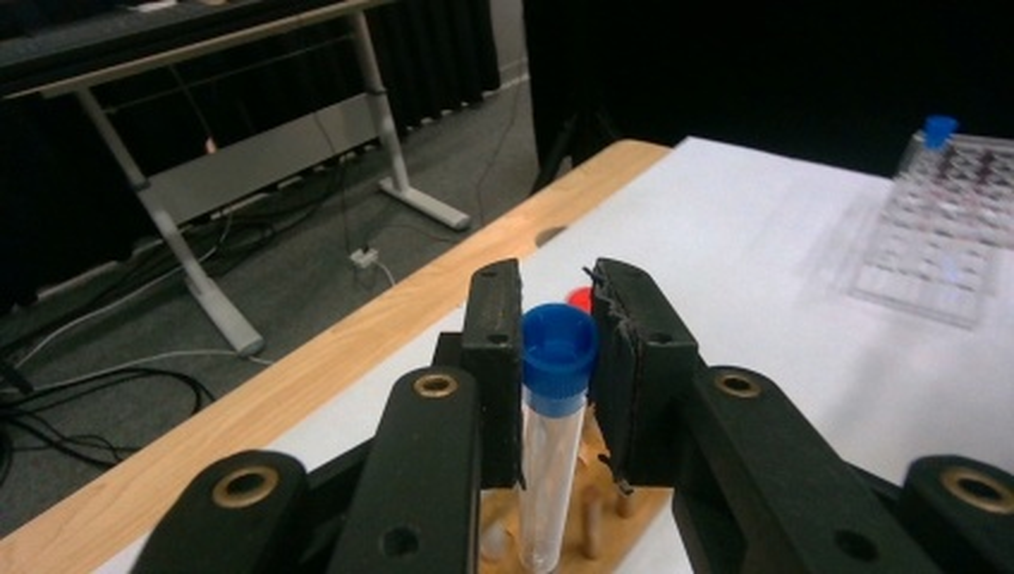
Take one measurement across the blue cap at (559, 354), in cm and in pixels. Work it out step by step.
Physical size ≈ 2.1 cm
Endpoints: (559, 304), (559, 414)
Size in the image = 414 − 304 = 110 px
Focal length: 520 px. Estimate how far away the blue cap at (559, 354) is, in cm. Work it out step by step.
Depth = focal length × physical size ÷ size in the image = 520 × 2.1 ÷ 110 = 9.9 cm
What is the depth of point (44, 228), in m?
1.61
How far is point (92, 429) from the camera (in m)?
1.24
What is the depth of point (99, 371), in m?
1.39
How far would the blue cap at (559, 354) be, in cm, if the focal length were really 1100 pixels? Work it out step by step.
Depth = focal length × physical size ÷ size in the image = 1100 × 2.1 ÷ 110 = 21.0 cm
